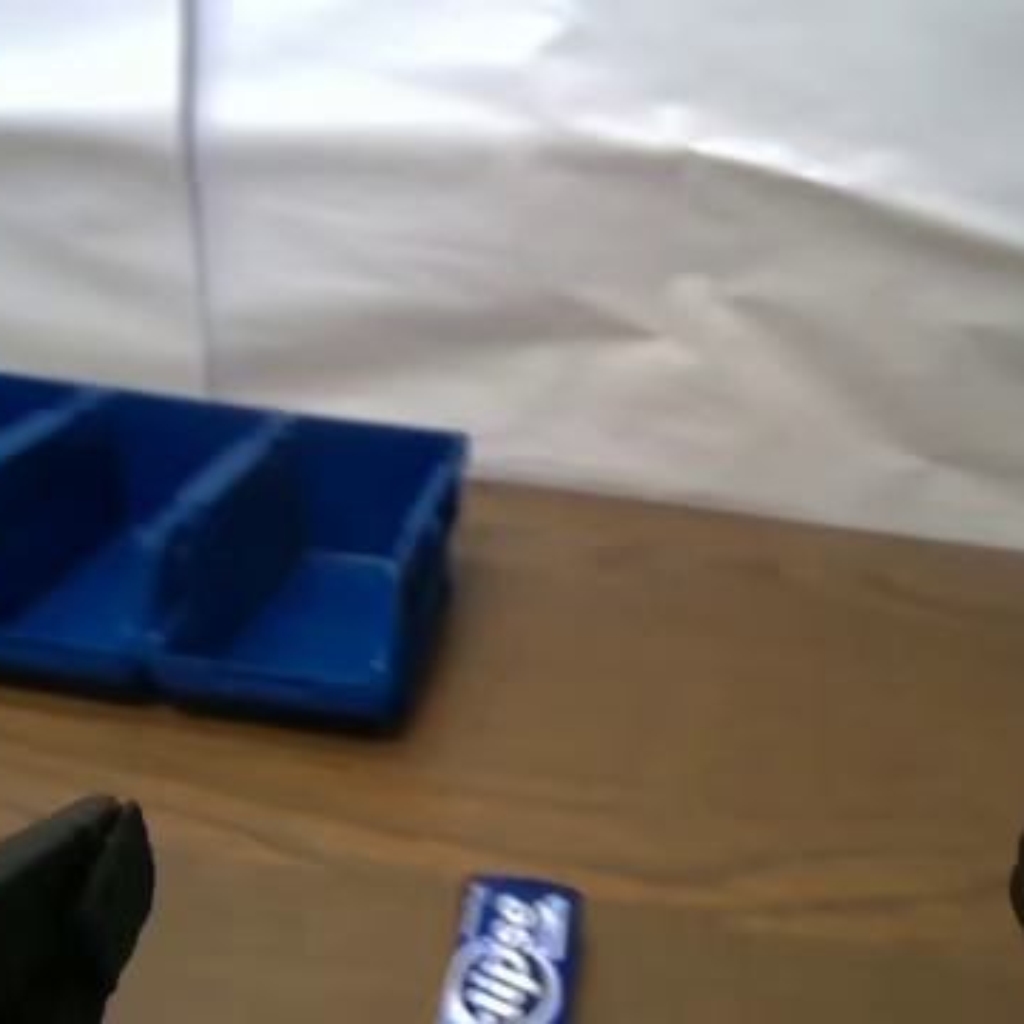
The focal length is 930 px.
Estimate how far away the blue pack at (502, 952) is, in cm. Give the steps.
Real size ~ 3.6 cm
Edges: (456, 947), (575, 962)
Size in pixels = sqrt((575 - 456)**2 + (962 - 947)**2) = 120 px
Depth = focal length * real size / size in pixels = 930 * 3.6 / 120 = 27.9 cm
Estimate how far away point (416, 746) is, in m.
0.39
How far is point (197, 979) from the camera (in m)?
0.28
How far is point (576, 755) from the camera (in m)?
0.40
